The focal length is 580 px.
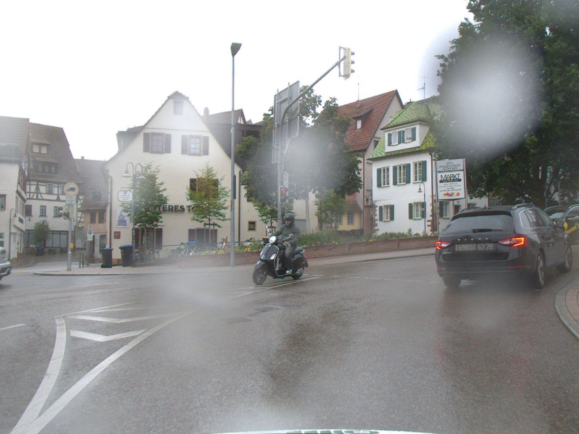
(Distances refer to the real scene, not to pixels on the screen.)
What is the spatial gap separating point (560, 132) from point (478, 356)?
2266 centimetres

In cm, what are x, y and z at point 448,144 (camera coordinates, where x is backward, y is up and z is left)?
(-3254, 386, -894)

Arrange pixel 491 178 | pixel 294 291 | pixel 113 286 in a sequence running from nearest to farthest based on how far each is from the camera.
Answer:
1. pixel 294 291
2. pixel 113 286
3. pixel 491 178

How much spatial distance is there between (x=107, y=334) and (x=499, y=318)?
525 centimetres

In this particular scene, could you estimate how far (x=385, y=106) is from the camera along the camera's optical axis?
63953 millimetres

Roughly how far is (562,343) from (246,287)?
26.2 feet

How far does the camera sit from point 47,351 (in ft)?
22.3

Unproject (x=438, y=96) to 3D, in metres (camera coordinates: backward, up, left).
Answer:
(-34.89, 6.93, -8.95)

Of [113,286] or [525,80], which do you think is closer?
[113,286]

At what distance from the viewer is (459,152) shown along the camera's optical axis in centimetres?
3205

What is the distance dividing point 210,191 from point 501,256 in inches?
1149

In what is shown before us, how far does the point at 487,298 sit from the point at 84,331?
623cm

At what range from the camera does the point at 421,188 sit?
47556mm

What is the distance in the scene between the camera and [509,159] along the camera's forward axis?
1373 inches

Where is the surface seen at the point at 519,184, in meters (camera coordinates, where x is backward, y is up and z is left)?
(-33.24, 1.79, -13.19)

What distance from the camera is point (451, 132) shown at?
3190 centimetres

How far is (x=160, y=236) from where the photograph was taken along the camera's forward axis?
129 feet

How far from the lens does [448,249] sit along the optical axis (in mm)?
10071

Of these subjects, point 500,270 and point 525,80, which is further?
point 525,80

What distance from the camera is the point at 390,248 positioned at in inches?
986

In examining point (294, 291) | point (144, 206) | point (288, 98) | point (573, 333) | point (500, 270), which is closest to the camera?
point (573, 333)

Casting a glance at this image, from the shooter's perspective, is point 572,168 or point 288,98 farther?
point 572,168

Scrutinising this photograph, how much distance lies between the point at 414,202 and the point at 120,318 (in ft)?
141
